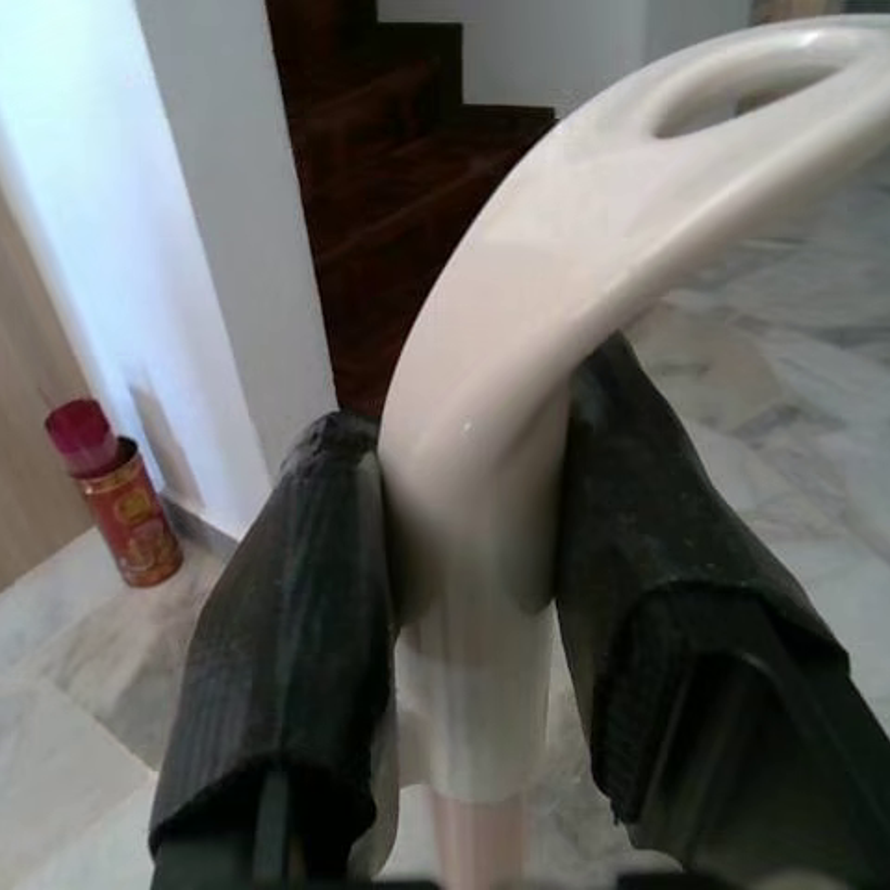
A grasp on the red canister requires a jaw opening of about 87 mm.
From the lens, the red canister is about 1016 mm away.
